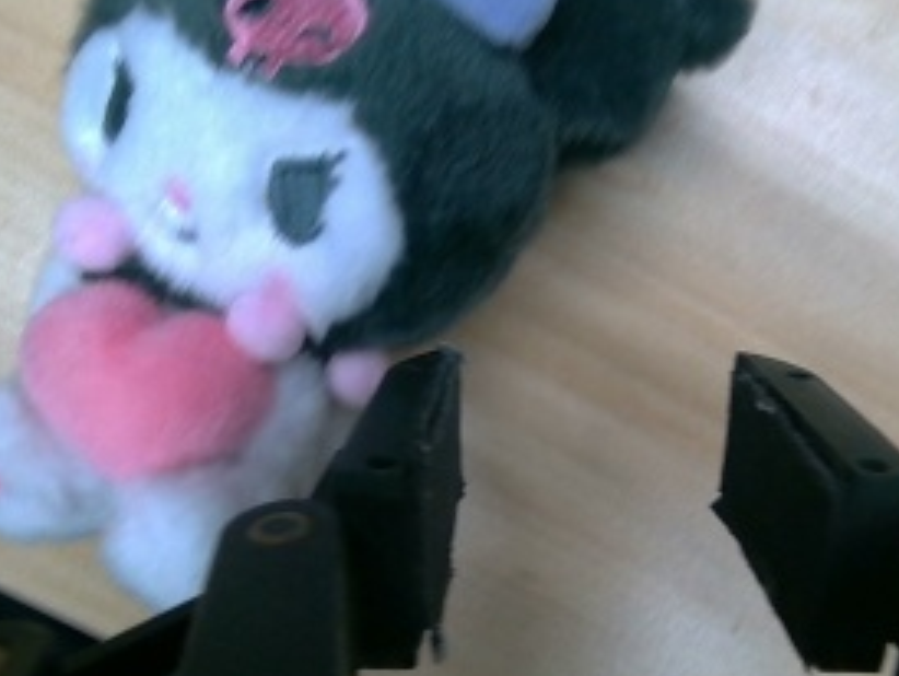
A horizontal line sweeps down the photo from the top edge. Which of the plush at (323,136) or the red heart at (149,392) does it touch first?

The plush.

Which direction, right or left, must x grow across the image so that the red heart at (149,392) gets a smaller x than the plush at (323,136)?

Right.

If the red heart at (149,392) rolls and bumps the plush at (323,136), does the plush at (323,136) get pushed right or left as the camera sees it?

Right.

